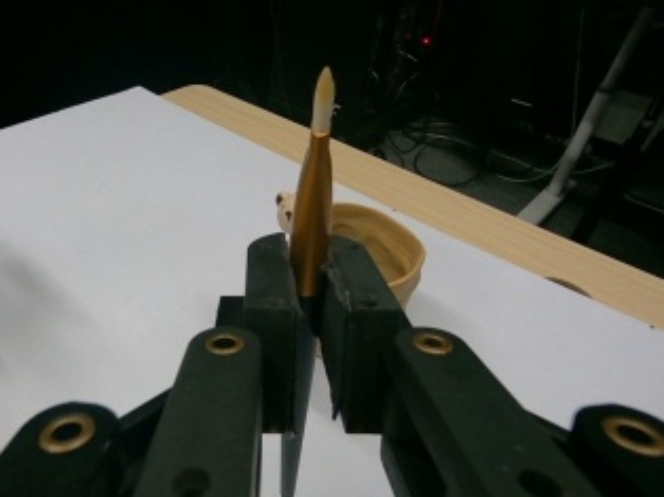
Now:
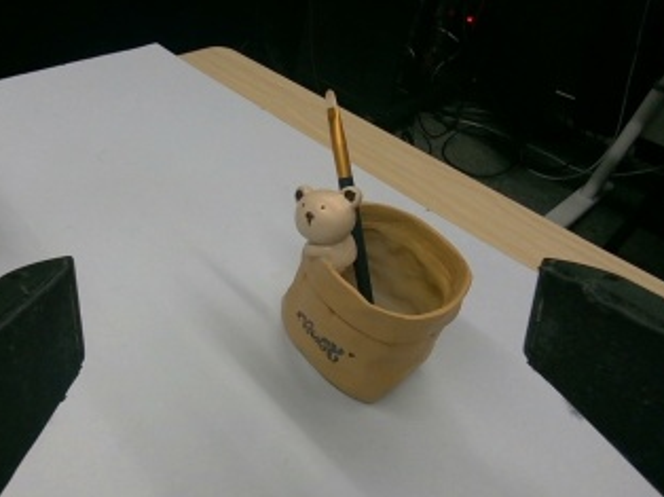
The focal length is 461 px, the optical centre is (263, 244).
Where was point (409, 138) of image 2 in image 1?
[381, 155]
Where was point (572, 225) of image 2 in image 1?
[542, 222]
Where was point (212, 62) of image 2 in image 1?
[193, 99]
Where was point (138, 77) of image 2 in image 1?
[127, 118]
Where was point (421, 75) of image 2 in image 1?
[387, 95]
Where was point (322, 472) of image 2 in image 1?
[321, 427]
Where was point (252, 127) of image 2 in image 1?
[234, 154]
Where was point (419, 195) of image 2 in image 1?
[387, 200]
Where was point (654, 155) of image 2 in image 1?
[608, 151]
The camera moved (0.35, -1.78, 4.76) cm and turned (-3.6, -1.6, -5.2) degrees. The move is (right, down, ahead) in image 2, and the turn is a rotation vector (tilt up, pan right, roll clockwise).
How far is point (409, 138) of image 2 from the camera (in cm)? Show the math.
Same point in image 1: (381, 155)
Lens distortion: small
Without the rotation = (381, 155) rotated by (3.6, 1.6, 5.2) degrees = (406, 136)
Disparity in x = 406 - 409 = -3 px, too small to triangulate
Estimated depth ≈ 169.5 cm
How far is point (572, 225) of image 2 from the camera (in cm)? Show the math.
Same point in image 1: (542, 222)
Lens distortion: small
Without the rotation = (542, 222) rotated by (3.6, 1.6, 5.2) degrees = (563, 219)
Disparity in x = 563 - 572 = -9 px, too small to triangulate
Estimated depth ≈ 137.4 cm
